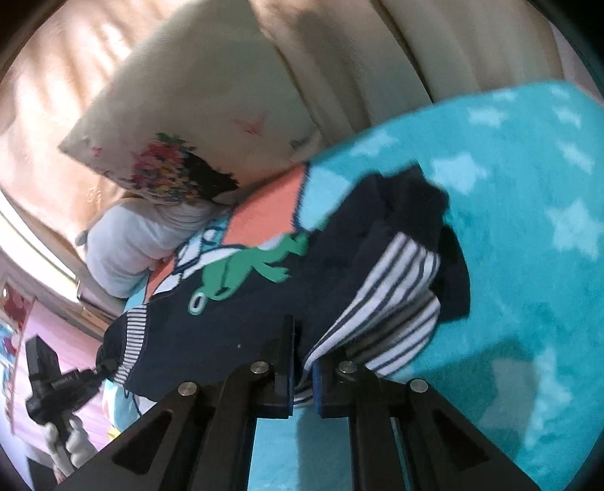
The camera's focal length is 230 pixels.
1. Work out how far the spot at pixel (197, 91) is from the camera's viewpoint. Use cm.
Around 17.7 cm
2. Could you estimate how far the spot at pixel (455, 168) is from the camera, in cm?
Around 16.1 cm
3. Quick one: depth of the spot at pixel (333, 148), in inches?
Around 11.1 in
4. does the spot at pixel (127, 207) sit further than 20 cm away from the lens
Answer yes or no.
Yes
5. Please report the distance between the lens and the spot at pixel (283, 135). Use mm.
Around 264 mm
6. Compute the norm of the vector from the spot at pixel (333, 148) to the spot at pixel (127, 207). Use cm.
Around 37.7 cm
